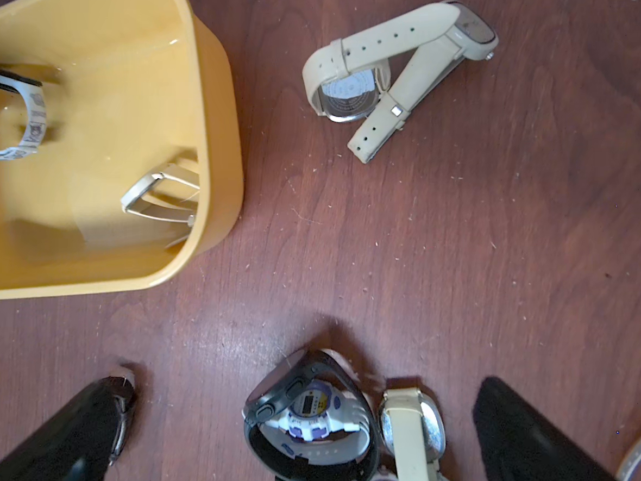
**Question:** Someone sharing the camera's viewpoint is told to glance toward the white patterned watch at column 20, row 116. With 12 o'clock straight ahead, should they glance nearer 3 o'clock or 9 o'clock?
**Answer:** 9 o'clock

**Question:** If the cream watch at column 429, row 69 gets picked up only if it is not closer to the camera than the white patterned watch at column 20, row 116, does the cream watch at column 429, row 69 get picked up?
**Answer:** no

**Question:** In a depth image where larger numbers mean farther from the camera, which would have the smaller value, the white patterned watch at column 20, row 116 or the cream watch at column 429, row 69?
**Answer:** the cream watch

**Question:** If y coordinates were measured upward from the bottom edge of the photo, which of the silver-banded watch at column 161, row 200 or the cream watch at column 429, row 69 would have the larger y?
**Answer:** the cream watch

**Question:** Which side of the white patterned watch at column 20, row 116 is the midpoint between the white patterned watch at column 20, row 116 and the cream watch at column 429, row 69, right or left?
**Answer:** right

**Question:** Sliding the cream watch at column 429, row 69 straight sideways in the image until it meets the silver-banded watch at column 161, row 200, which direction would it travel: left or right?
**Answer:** left

